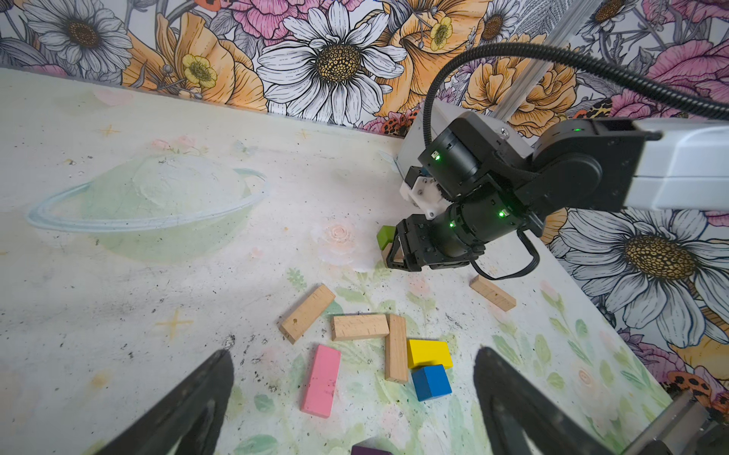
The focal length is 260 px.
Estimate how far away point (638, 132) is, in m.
0.19
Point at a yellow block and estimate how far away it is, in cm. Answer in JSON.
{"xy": [429, 353], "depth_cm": 33.7}
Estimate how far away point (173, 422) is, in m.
0.06
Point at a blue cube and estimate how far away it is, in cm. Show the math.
Position in the image: (431, 383)
Edge pixels: (414, 386), (446, 377)
Size in pixels = sqrt((446 - 414)**2 + (386 - 377)**2) = 33 px
True size ~ 4.0 cm
Distance = focal length * true size / size in pixels = 260 * 4.0 / 33 = 31.5 cm
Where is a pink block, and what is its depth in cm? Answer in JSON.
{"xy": [322, 380], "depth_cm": 27.4}
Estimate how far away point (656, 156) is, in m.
0.18
